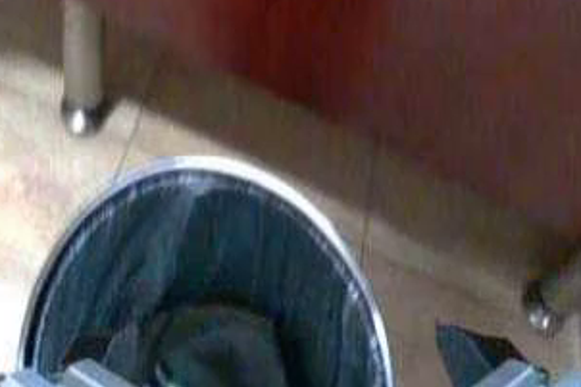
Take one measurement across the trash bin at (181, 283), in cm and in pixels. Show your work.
Physical size ≈ 20.6 cm
Edge pixels: (38, 280), (367, 287)
Size in the image = √((367 − 38)² + (287 − 280)²) = 329 px
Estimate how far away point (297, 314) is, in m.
0.481
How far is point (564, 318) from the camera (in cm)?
74.4
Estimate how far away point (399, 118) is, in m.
0.550
